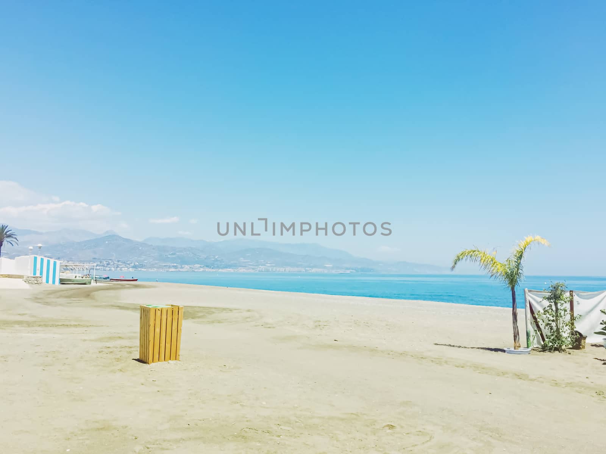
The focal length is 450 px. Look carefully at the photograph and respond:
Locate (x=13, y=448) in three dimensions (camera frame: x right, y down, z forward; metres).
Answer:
(-3.13, 2.40, 4.83)

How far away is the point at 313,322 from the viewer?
63.8ft

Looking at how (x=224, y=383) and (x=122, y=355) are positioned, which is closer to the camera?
(x=224, y=383)

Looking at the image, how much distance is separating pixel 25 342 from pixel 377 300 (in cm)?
3597

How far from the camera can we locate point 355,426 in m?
6.20

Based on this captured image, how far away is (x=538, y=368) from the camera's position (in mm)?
10875

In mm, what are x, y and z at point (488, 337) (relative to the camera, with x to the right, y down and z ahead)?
(7058, 4195, 16969)

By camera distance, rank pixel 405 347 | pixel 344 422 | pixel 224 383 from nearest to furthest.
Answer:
pixel 344 422 < pixel 224 383 < pixel 405 347

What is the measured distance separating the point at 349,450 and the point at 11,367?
23.4 ft

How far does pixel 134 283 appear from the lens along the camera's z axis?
5672cm

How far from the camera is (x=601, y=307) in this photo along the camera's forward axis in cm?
1427

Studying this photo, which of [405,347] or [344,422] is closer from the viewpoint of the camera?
[344,422]

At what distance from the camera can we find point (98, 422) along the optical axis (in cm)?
582

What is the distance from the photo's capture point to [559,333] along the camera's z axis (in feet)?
43.6

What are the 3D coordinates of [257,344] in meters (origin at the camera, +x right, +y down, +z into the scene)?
(-1.38, 3.58, 13.54)

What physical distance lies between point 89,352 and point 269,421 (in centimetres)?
618

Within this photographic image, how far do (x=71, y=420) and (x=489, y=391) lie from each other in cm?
715

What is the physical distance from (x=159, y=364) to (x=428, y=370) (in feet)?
19.8

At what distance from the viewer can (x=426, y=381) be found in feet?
30.3

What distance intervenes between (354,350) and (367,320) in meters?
7.95

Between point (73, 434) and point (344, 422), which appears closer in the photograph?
point (73, 434)

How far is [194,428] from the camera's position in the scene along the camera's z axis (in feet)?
18.9

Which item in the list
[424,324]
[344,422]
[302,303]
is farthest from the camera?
[302,303]
